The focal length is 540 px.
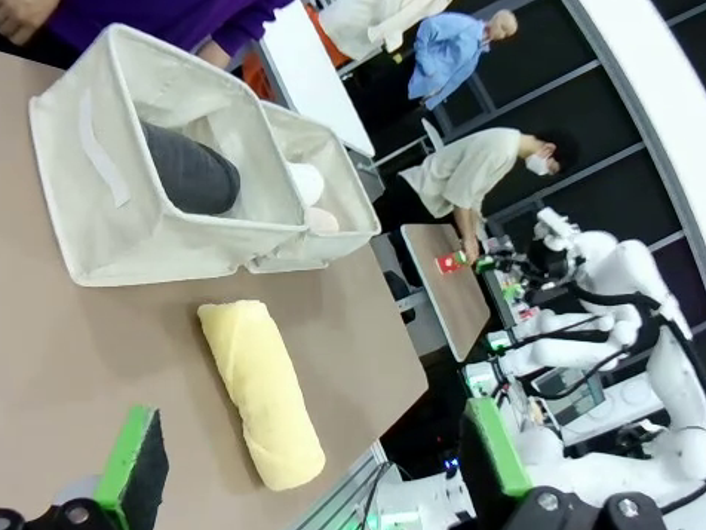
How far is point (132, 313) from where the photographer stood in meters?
0.51

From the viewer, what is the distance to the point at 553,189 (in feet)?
12.75

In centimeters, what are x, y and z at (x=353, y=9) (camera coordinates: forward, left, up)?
(194.2, -1.7, 99.3)

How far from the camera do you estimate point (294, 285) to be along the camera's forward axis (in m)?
0.84

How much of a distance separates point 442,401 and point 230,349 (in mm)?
1687

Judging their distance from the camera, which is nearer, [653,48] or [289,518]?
[289,518]

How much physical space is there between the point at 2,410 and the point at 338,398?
545mm

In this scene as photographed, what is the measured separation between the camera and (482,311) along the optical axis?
2.67m

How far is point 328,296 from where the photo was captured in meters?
0.94

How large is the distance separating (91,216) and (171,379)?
0.18 m

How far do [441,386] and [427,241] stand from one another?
613mm

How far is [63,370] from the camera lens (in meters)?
0.40

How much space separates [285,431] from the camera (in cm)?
55.5

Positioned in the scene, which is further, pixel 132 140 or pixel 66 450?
pixel 132 140

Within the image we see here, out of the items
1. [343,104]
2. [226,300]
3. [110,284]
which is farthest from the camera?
[343,104]

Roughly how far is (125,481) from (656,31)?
4282 millimetres

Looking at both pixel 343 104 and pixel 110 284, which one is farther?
pixel 343 104

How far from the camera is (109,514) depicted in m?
0.10

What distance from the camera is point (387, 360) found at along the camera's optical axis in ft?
3.47

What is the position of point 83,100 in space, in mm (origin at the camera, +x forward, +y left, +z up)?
(448, 252, 157)

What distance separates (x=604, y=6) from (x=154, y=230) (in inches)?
161.40

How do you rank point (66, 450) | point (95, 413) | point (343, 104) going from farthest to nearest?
point (343, 104), point (95, 413), point (66, 450)

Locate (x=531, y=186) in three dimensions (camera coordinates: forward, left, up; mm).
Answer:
(3959, -1377, 598)
